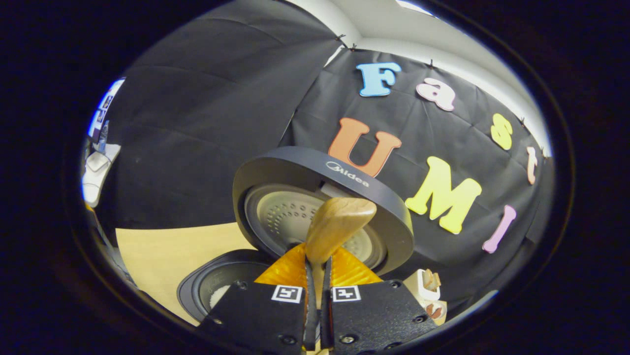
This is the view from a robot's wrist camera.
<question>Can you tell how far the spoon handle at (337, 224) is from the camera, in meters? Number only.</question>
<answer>0.081</answer>
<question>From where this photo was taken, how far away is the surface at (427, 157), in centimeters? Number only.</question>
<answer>59.6</answer>
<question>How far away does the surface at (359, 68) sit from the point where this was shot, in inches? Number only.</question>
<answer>27.1</answer>
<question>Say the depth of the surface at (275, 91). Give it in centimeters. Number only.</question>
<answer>67.1</answer>
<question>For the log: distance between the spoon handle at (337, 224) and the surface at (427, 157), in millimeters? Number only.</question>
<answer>739</answer>
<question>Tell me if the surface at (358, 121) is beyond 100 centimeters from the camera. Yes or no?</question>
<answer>No</answer>
